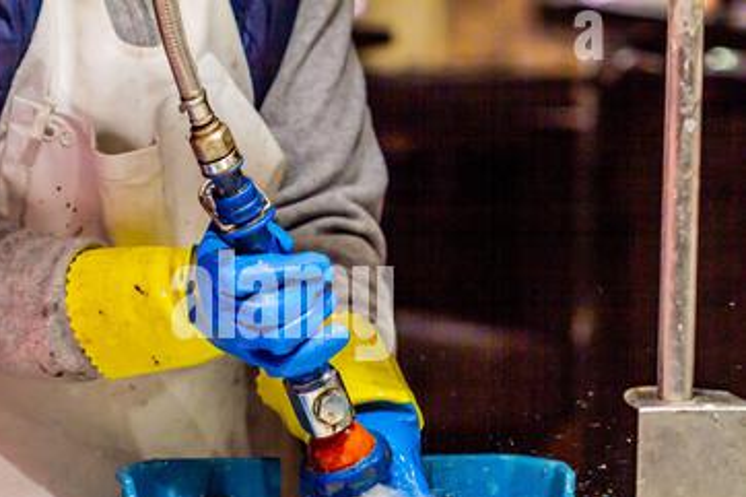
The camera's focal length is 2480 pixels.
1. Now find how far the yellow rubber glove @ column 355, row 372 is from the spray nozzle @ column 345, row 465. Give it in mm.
151 millimeters
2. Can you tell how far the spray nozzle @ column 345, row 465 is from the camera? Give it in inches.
72.6 inches
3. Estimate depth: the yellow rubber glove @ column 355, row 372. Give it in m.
1.979 meters
